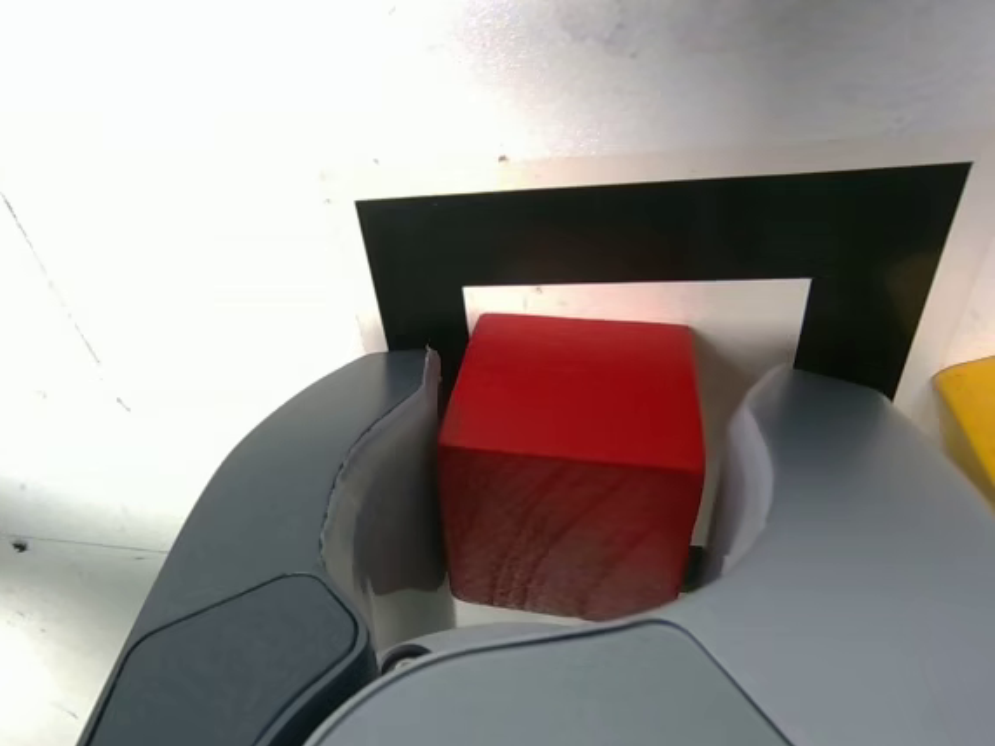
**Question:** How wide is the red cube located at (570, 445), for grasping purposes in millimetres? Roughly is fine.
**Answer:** 39 mm

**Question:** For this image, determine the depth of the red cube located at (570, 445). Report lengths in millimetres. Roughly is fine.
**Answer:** 103 mm

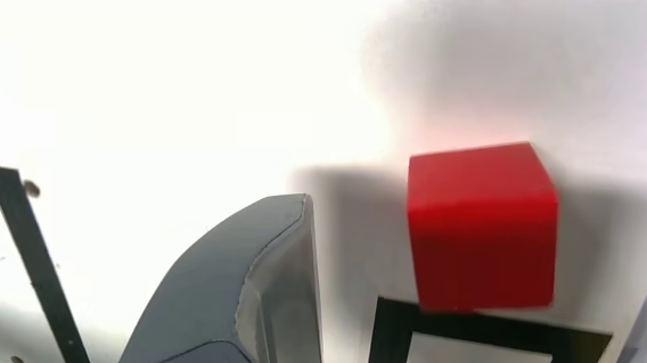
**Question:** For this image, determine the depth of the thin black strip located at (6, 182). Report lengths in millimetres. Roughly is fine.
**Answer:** 211 mm

